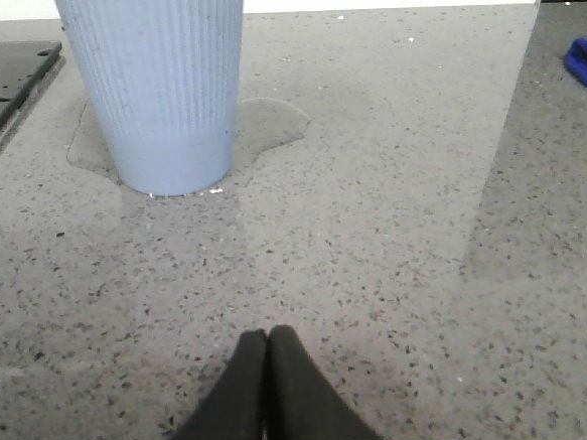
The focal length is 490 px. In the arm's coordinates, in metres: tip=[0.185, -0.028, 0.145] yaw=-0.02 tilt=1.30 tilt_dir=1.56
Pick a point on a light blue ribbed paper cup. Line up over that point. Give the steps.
Light blue ribbed paper cup: pixel (158, 60)
Going straight down, the gripper lands at: (279, 437)
Offset right in the picture ≈ -0.035 m
Offset up in the picture ≈ 0.092 m
Picture right, in the arm's axes = (cos(yaw), sin(yaw)) = (cos(-0.02), sin(-0.02)) = (1.000, -0.020)
Picture up, in the arm's axes = (-sin(yaw), cos(yaw)) = (0.020, 1.000)
Move = offset right * picture right + offset up * picture up = -0.035 * (1.000, -0.020) + 0.092 * (0.020, 1.000) = (-0.033, 0.093) m
New position = tip + move = (0.185, -0.028) + (-0.033, 0.093) = (0.152, 0.065) m
Distance to move = sqrt((-0.033)^2 + 0.093^2) = 0.099 m
Lined up before moving (within 0.02 m)? 0.099 >= 0.02, so no
